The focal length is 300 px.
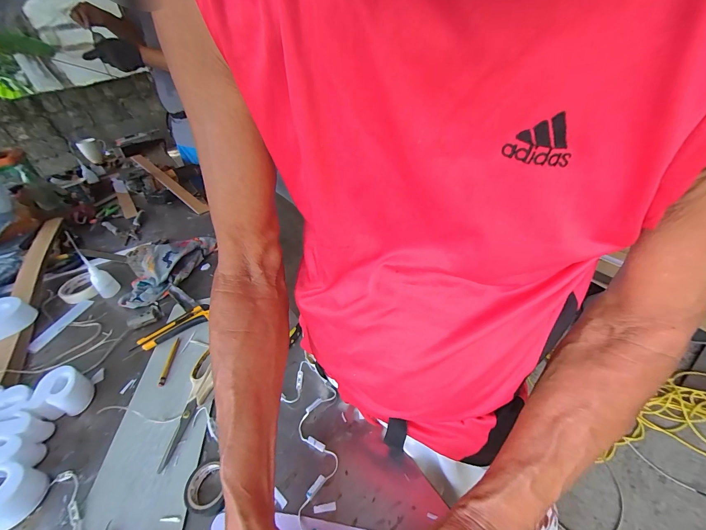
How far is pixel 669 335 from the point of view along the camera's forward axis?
0.781 ft

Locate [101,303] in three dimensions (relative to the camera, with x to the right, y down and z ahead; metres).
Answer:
(-0.590, 0.090, 0.706)

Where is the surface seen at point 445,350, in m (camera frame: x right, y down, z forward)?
(0.078, 0.072, 0.256)

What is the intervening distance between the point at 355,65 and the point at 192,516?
1.593 feet

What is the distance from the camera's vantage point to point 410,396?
0.900 feet

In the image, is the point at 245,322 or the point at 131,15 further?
the point at 131,15

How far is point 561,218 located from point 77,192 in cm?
162.0

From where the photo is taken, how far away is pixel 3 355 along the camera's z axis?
584 mm

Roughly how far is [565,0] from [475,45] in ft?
0.110

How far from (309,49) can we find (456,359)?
0.248 metres

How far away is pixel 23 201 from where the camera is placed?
1083mm

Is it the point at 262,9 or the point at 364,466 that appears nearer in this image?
the point at 262,9

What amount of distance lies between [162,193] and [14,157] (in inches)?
33.35

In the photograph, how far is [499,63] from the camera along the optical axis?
0.437 ft

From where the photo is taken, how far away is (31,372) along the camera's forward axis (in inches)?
22.19

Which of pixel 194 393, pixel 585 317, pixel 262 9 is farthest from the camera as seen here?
pixel 194 393

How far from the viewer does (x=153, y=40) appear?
4.572ft

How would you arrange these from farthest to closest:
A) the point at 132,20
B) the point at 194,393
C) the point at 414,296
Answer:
the point at 132,20, the point at 194,393, the point at 414,296

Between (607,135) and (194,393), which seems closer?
(607,135)

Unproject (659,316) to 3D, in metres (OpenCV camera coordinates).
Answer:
(0.239, 0.040, 0.235)

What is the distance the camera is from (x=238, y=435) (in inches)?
10.45

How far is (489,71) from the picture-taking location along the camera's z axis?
0.446 feet

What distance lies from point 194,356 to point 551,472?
547mm
